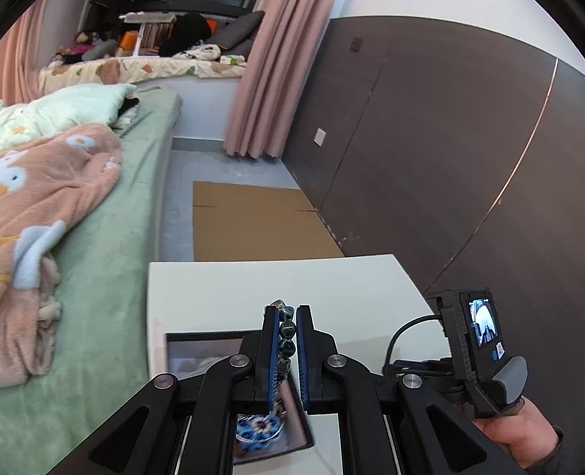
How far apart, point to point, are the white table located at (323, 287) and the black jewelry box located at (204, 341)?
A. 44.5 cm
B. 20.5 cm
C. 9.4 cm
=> B. 20.5 cm
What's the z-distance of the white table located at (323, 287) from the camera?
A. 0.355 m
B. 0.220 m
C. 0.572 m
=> A. 0.355 m
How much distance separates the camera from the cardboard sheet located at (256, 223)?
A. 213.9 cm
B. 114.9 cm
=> B. 114.9 cm
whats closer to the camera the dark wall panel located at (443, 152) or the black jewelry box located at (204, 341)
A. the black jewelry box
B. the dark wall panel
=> A. the black jewelry box
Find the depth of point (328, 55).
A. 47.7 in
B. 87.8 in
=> A. 47.7 in
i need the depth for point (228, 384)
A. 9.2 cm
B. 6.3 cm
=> B. 6.3 cm
